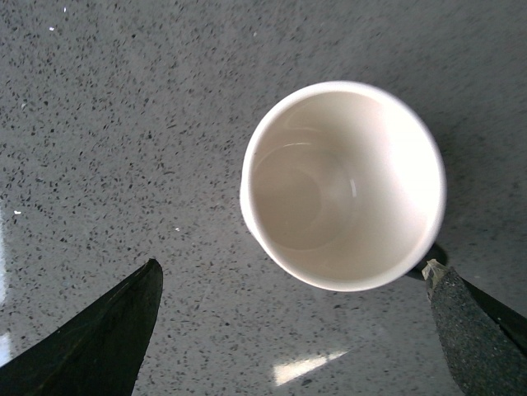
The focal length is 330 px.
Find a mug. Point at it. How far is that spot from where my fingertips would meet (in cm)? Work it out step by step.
Where the fingertips would meet: pixel (291, 272), depth ≈ 10.2 cm
Mug: pixel (342, 191), depth ≈ 23.1 cm
Forward = object depth - fingertip depth = 23.1 - 10.2 = 12.9 cm
Right of the fingertips ≈ 4.7 cm
Down from the fingertips ≈ -2.9 cm
Straight-line distance = sqrt(forward^2 + right^2 + down^2) = sqrt(12.9^2 + 4.7^2 + (-2.9)^2) = 14.0 cm
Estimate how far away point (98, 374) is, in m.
0.07
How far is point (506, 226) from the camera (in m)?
0.25
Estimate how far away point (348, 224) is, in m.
0.23
